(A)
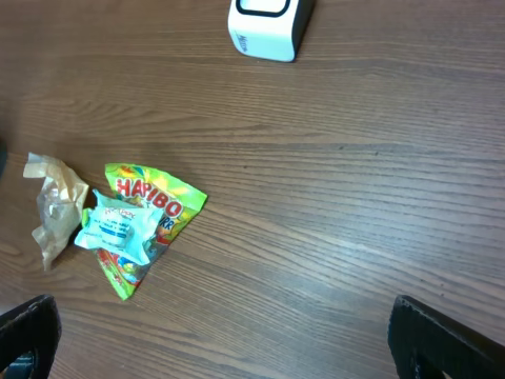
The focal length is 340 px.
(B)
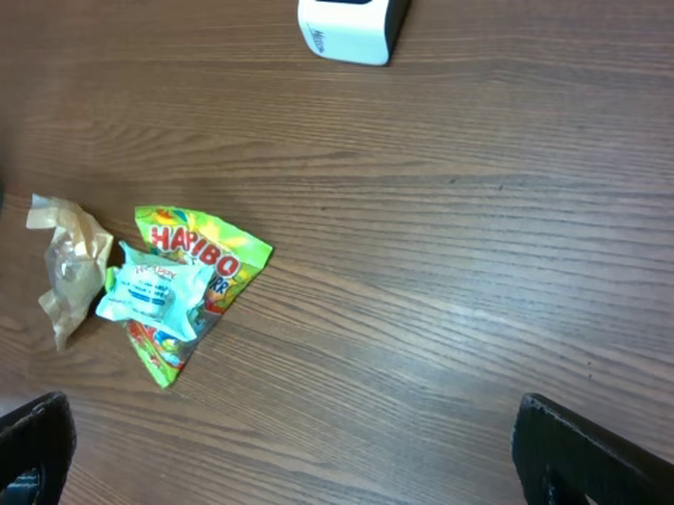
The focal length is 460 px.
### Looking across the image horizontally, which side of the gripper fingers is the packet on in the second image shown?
left

